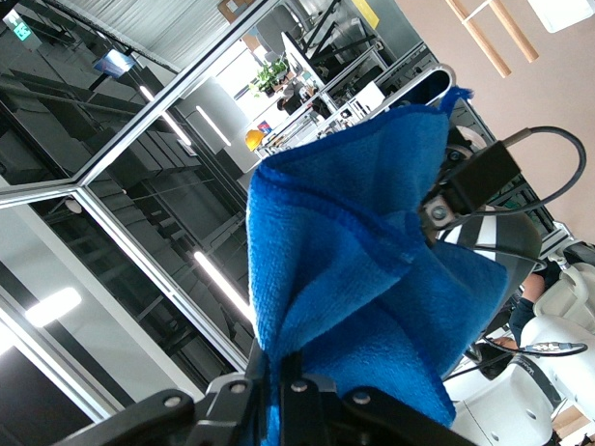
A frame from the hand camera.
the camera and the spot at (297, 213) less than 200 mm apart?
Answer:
yes
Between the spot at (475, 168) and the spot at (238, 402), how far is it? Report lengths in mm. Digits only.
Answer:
232
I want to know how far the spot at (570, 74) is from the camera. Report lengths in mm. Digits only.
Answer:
696
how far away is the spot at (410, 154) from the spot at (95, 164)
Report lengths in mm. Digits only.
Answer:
1228
